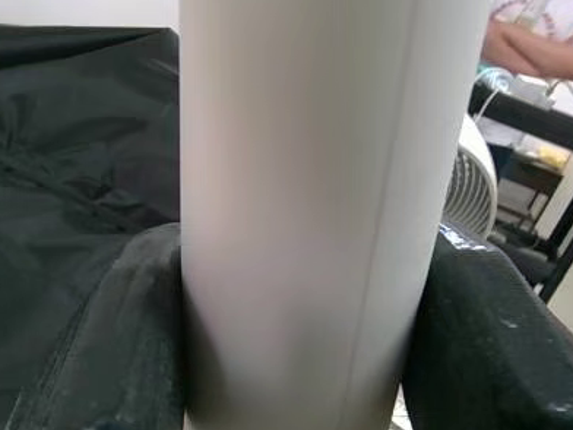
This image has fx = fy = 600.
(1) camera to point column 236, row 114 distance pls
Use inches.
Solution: 2.4
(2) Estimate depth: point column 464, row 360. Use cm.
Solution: 6.5
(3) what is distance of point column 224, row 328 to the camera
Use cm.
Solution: 7.0
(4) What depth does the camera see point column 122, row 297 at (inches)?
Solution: 2.6
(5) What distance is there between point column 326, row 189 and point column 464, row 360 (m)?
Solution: 0.024
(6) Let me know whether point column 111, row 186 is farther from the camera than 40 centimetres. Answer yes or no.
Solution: yes
